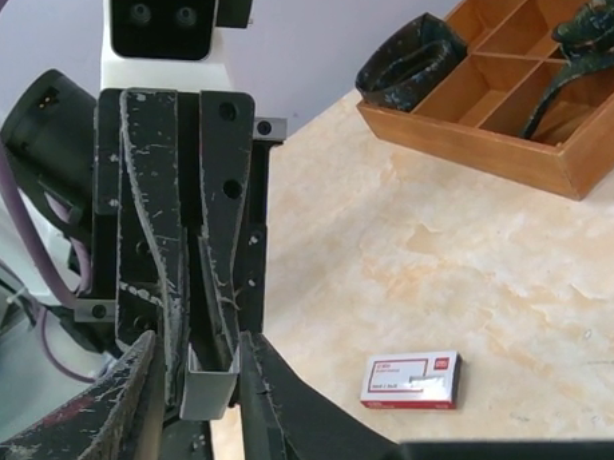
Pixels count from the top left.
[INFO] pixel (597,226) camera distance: 44.0cm
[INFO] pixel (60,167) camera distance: 28.7cm
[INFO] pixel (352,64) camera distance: 81.6cm
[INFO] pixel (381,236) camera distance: 55.8cm
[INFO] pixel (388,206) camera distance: 58.3cm
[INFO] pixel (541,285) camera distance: 43.0cm
